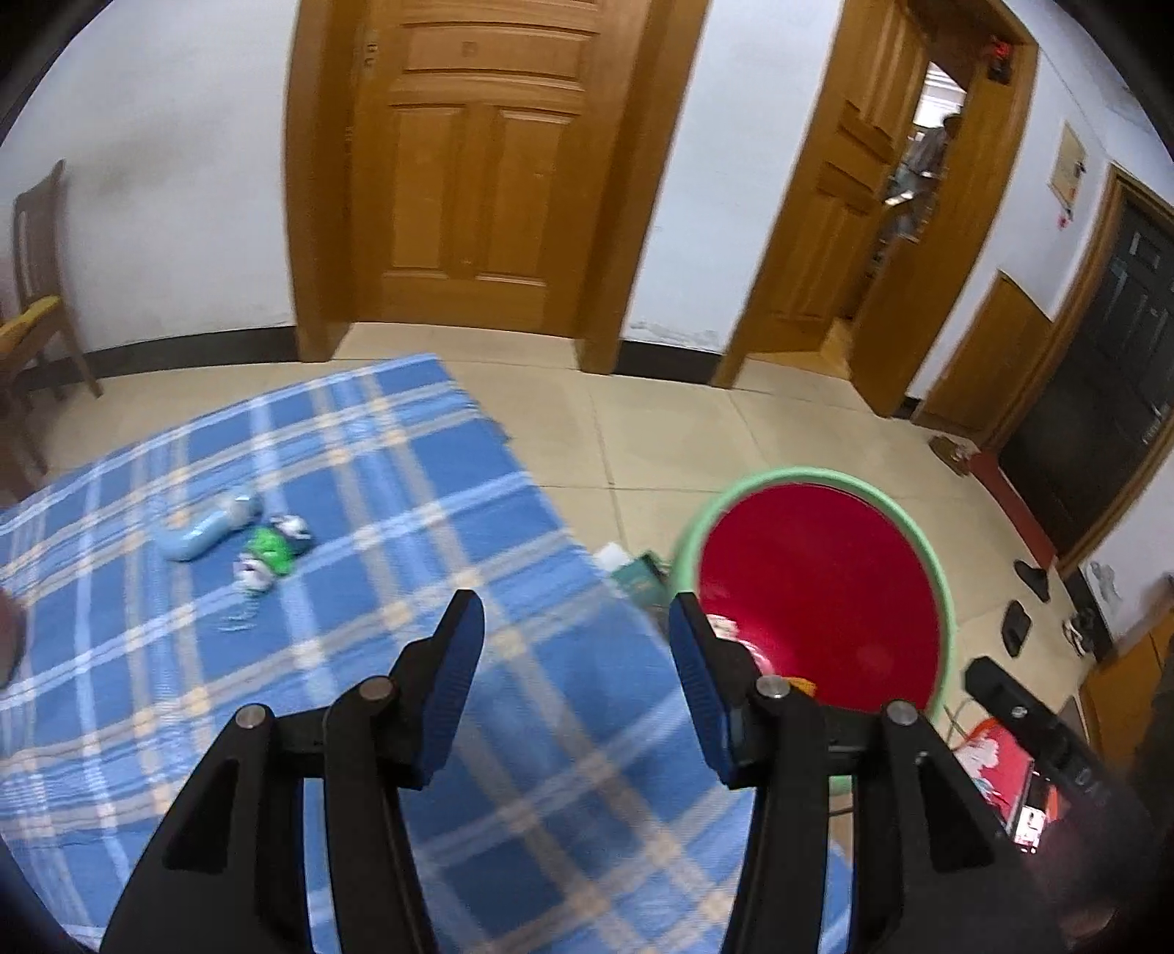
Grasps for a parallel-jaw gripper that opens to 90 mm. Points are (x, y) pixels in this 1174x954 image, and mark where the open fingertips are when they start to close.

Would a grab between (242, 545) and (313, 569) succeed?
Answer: Yes

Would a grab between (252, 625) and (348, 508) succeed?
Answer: No

